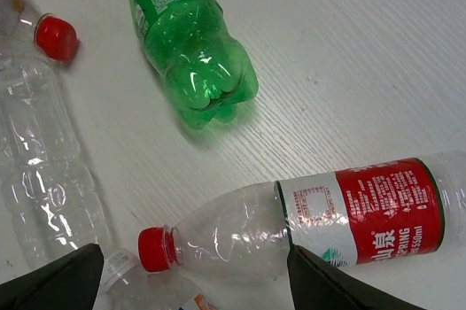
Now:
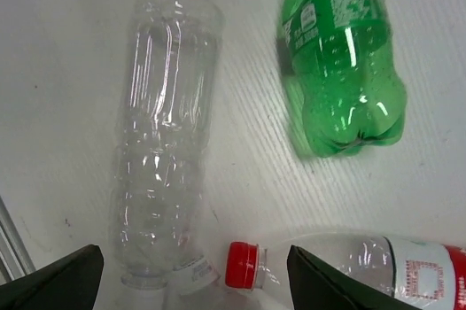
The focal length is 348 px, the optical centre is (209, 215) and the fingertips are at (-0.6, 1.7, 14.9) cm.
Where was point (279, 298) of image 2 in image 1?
[203, 272]
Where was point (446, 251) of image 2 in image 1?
[332, 173]
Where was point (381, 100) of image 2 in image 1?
[217, 59]
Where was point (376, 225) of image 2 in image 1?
[282, 177]
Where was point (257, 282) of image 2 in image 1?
[177, 261]
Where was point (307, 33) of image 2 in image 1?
[143, 28]
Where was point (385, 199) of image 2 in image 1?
[282, 150]
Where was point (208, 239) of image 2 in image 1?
[132, 237]
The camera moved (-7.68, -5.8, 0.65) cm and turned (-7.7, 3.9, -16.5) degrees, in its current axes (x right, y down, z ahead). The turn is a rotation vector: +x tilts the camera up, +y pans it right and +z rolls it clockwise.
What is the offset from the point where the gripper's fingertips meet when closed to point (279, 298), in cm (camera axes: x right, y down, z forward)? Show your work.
Match in image 1: (203, 272)
Lens distortion: small
With the camera's turn undone = (203, 272) rotated by (7.7, -3.9, 16.5) degrees = (171, 218)
Parallax in x = 171 - 279 = -108 px
Pixels from centre = 171 - 209 = -38 px
Depth = (focal length * move right - pixels from centre * move ahead) / parallax = (348 * (-7.68) - (-38) * 0.65) / (-108) = (-2672.64 - (-24.7)) / (-108) = -2647.94 / (-108) = 24.5 cm
Right of the camera = (x - centre x) * depth / focal length = (279 - 209) * 24.5 / 348 = 4.9 cm
Down from the camera = (y - centre y) * depth / focal length = (298 - 215) * 24.5 / 348 = 5.8 cm
From the fingertips = (right, down, depth) - fingertips = (4.9, 5.8, 24.5) - (-0.6, 1.7, 14.9) = (5.5, 4.1, 9.6) cm
Is that point where the fingertips would close? no
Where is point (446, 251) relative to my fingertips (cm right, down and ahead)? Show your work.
Match in image 1: (332, 173)
Lens distortion: small
With the camera's turn undone = (332, 173) rotated by (7.7, -3.9, 16.5) degrees = (322, 160)
Parallax in x = 322 - 446 = -124 px
Pixels from centre = 322 - 209 = 113 px
Depth = (focal length * move right - pixels from centre * move ahead) / parallax = (348 * (-7.68) - 113 * 0.65) / (-124) = (-2672.64 - 73.45) / (-124) = -2746.09 / (-124) = 22.1 cm
Right of the camera = (x - centre x) * depth / focal length = (446 - 209) * 22.1 / 348 = 15.1 cm
Down from the camera = (y - centre y) * depth / focal length = (251 - 215) * 22.1 / 348 = 2.3 cm
From the fingertips = (right, down, depth) - fingertips = (15.1, 2.3, 22.1) - (-0.6, 1.7, 14.9) = (15.7, 0.6, 7.2) cm
Is that point where the fingertips would close? no
